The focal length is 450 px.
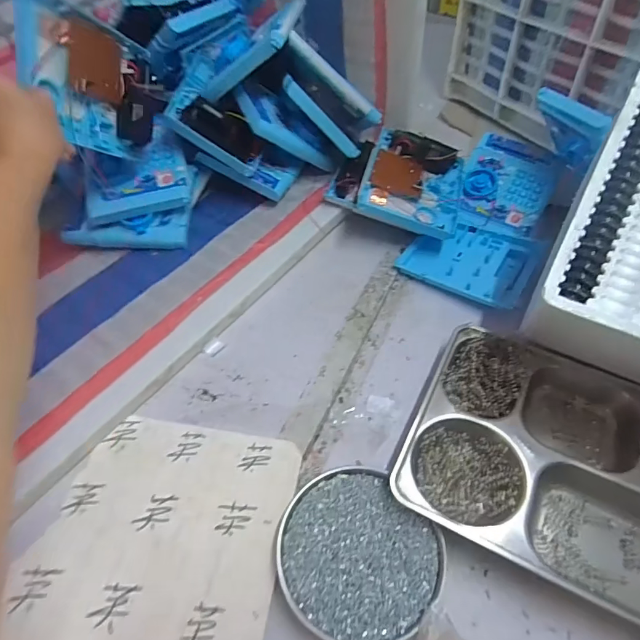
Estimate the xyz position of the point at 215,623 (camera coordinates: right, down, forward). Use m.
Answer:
(-0.083, 0.240, 0.355)

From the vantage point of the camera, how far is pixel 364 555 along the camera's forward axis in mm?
380

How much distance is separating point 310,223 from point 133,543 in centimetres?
42.9

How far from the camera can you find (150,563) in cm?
38.6

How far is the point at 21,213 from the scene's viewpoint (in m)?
0.320

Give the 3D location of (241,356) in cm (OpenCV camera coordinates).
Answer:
(-9.1, 4.2, 52.3)

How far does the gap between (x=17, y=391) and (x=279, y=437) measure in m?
0.244

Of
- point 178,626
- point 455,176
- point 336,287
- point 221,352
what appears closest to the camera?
point 178,626

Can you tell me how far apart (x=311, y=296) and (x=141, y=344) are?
210mm

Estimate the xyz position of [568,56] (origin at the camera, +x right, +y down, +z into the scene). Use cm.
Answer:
(35.5, -37.6, 64.0)

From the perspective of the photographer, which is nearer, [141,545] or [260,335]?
[141,545]

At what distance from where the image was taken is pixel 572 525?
402 mm

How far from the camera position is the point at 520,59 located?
0.712 m

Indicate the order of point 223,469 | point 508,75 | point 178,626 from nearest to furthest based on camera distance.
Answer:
point 178,626 < point 223,469 < point 508,75

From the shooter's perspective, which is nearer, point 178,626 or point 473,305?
point 178,626

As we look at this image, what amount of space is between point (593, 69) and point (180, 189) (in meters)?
0.593

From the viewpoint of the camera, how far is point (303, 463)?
1.453ft

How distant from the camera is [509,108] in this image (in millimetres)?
775

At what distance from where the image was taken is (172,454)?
1.471 feet

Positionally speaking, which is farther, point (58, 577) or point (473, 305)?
point (473, 305)

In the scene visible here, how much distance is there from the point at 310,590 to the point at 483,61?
2.767ft

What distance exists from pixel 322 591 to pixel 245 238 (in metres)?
0.427

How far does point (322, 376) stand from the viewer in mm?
504
